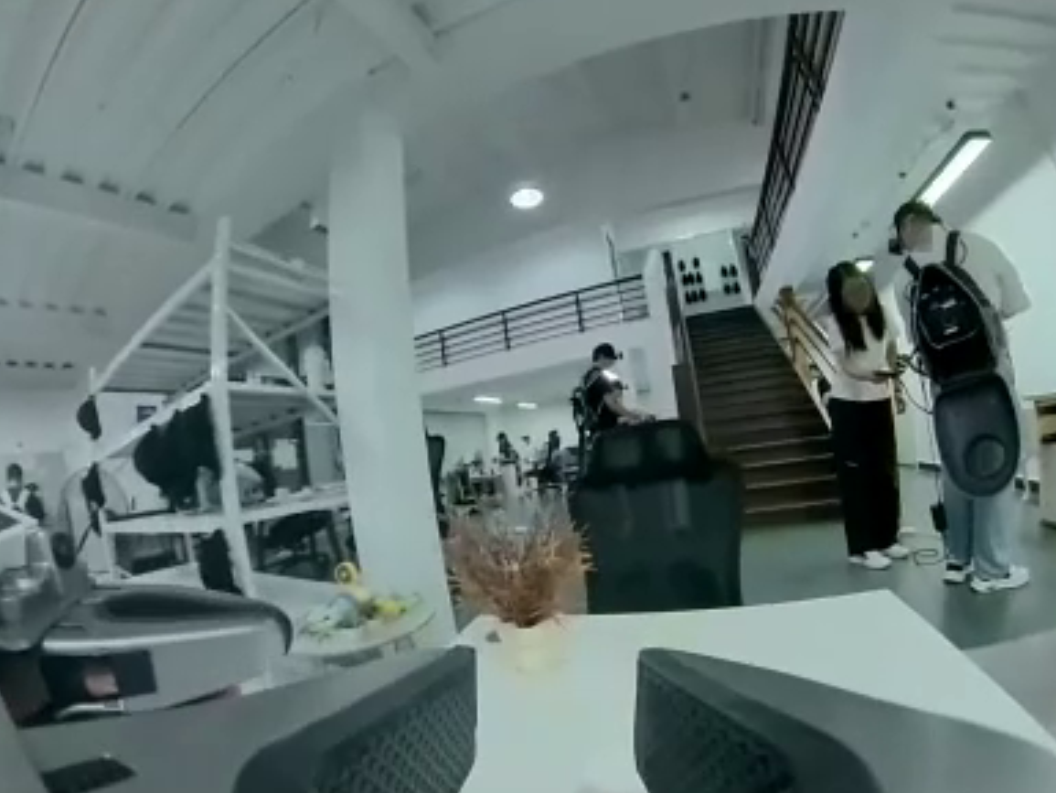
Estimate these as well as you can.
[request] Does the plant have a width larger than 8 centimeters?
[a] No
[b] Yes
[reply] b
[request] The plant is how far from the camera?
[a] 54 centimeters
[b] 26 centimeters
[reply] a
